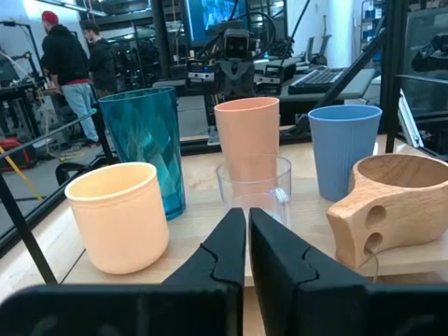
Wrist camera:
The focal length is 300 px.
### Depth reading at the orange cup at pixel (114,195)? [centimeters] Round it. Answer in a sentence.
The camera sees the orange cup at pixel (114,195) at a depth of 26 cm.

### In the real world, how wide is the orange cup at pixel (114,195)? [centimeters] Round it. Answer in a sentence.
Side to side, the width of the orange cup at pixel (114,195) is about 8 cm.

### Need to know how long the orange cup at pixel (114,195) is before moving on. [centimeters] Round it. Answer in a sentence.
Based on the photo, the length of the orange cup at pixel (114,195) is estimated at 11 cm.

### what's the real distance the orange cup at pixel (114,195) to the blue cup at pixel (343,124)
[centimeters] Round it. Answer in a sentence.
Between the orange cup at pixel (114,195) and the blue cup at pixel (343,124), the distance is 24 cm.

